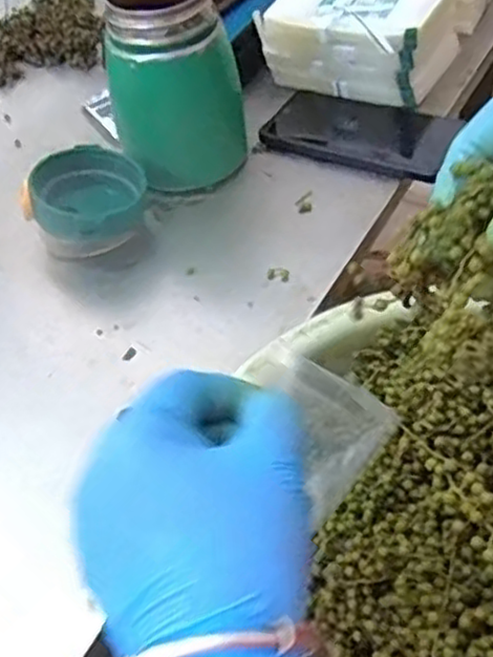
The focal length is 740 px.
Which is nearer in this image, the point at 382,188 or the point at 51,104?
the point at 382,188

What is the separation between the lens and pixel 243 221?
1.937ft

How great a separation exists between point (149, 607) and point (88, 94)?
60.9 centimetres

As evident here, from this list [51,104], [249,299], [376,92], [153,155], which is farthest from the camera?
[51,104]

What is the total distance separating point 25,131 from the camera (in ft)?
2.312

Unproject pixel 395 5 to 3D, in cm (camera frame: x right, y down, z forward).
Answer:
(13.0, -28.0, 65.0)

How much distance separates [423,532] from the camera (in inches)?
13.75

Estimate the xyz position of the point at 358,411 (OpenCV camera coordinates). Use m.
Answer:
(0.043, 0.032, 0.282)

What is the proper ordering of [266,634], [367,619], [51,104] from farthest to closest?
[51,104], [367,619], [266,634]

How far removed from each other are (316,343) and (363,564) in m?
0.159

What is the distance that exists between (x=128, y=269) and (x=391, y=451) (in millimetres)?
272

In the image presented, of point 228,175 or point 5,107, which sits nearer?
point 228,175

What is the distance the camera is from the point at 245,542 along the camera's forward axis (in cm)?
22.0

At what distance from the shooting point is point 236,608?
207mm

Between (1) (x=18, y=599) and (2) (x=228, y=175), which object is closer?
(1) (x=18, y=599)

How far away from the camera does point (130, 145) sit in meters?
0.591

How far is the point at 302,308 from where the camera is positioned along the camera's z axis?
20.47 inches

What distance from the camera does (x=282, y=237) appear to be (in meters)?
0.571

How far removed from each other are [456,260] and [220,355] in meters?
0.251

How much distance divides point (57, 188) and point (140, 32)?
12.9 centimetres

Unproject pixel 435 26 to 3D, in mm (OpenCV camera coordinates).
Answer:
(169, -268, 666)

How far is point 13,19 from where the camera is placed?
803mm

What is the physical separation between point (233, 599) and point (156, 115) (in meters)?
0.439
